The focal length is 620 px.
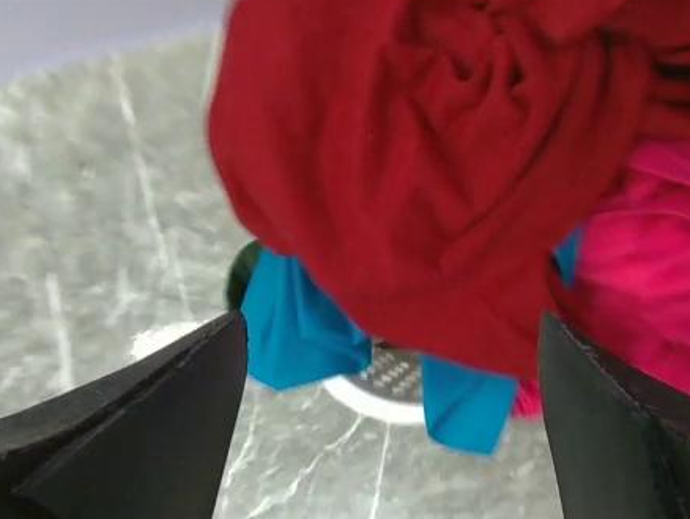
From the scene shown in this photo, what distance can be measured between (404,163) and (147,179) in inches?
11.18

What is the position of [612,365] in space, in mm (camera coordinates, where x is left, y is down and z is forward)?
(-47, 19, 104)

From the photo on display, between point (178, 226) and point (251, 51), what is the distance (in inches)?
8.63

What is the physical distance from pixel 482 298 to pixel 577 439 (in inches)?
6.78

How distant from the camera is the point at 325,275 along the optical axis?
28.5 centimetres

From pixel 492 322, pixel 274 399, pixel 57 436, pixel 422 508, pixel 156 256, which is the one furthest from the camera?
pixel 156 256

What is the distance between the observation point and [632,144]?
0.278 meters

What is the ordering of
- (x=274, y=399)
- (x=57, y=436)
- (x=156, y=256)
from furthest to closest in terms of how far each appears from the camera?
(x=156, y=256) → (x=274, y=399) → (x=57, y=436)

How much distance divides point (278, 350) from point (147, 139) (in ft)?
0.798

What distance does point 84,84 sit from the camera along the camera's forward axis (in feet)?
1.688

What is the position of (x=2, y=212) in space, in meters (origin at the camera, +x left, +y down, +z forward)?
(0.275, -0.038, 0.527)

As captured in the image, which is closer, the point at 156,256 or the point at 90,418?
the point at 90,418

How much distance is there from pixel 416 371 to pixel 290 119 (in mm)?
158

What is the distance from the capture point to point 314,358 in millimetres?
336

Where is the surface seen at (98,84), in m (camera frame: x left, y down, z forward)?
(0.195, -0.139, 0.511)

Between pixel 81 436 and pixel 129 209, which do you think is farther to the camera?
pixel 129 209

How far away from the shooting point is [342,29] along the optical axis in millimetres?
281

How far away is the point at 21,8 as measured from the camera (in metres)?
0.450

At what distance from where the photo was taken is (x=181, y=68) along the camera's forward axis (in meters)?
0.491

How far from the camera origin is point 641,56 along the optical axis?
0.900ft

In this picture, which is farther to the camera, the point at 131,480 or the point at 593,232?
the point at 593,232

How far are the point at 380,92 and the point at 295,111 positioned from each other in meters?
0.040

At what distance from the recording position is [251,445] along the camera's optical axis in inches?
17.72
